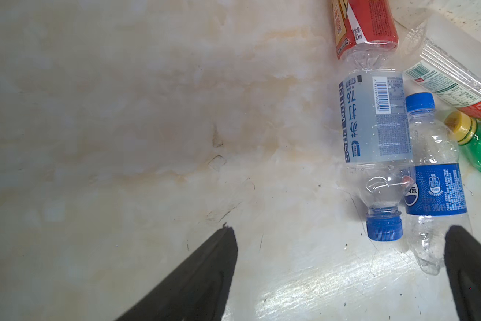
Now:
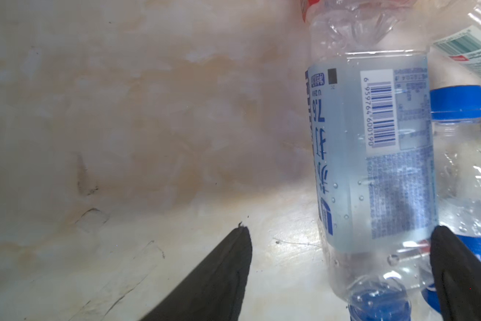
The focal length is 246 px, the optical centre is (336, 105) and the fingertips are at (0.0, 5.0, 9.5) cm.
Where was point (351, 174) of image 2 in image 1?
[369, 122]
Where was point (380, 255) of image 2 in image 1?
[383, 166]
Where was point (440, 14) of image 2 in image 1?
[407, 57]
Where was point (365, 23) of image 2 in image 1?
[371, 59]
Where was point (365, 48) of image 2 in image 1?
[373, 68]
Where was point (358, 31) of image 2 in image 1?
[368, 62]
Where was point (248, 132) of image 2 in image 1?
[304, 118]
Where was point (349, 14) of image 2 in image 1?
[365, 53]
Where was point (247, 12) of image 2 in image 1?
[307, 54]
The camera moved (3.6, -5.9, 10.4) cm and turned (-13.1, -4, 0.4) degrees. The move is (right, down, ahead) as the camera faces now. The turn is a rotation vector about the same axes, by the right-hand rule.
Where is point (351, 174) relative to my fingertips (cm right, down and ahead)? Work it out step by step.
In image 1: (369, 122)
Lens distortion: small
Corrected for the turn = (369, 122) rotated by (13.1, 4, -0.4) degrees = (387, 65)
Parallax in y = 65 − 174 = -109 px
Pixels from centre = 65 − 105 = -40 px
Depth = (focal length × move down − pixels from centre × move ahead) ÷ parallax = (246 × (-5.9) − (-40) × 10.4) ÷ (-109) = (-1451.4 − (-416)) ÷ (-109) = -1035.4 ÷ (-109) = 9.5 cm
Right of the camera ≈ 0.6 cm
Down from the camera ≈ 2.5 cm
Offset = (right, down, depth) − fingertips = (0.6, 2.5, 9.5) − (0.0, 5.0, 9.5) = (0.6, -2.5, 0.0) cm
Between the fingers? no
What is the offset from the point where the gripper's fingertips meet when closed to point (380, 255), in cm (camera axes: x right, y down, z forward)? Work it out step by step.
In image 1: (383, 166)
Lens distortion: small
Corrected for the turn = (383, 166) rotated by (13.1, 4, -0.4) degrees = (400, 109)
Parallax in y = 109 − 255 = -146 px
Pixels from centre = 109 − 105 = 4 px
Depth = (focal length × move down − pixels from centre × move ahead) ÷ parallax = (246 × (-5.9) − 4 × 10.4) ÷ (-146) = (-1451.4 − 41.6) ÷ (-146) = -1493 ÷ (-146) = 10.2 cm
Right of the camera ≈ 1.8 cm
Down from the camera ≈ 5.9 cm
Offset = (right, down, depth) − fingertips = (1.8, 5.9, 10.2) − (0.0, 5.0, 9.5) = (1.8, 0.9, 0.7) cm
Between the fingers? maybe
